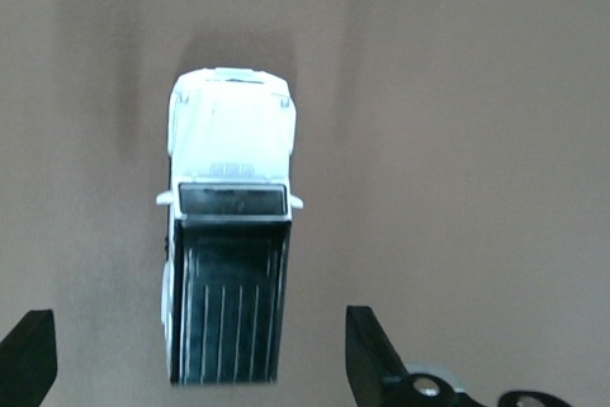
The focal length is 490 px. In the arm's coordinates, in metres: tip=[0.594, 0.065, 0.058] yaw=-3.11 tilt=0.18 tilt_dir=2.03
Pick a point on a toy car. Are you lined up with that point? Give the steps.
Toy car: pixel (228, 200)
Where the gripper would land: (203, 295)
Error right in the picture ≈ 0.011 m
Error up in the picture ≈ 0.033 m
Picture right, in the arm's axes = (cos(yaw), sin(yaw)) = (cos(-3.11), sin(-3.11)) = (-1.000, -0.032)
Picture up, in the arm's axes = (-sin(yaw), cos(yaw)) = (0.032, -1.000)
Move = error right × picture right + error up × picture up = 0.011 × (-1.000, -0.032) + 0.033 × (0.032, -1.000) = (-0.010, -0.033) m
Goal = tip + move = (0.594, 0.065) + (-0.010, -0.033) = (0.584, 0.032) m
Length of the move = √((-0.010)² + (-0.033)²) = 0.034 m
Lined up (within 0.02 m)? 0.034 ≥ 0.02, so no
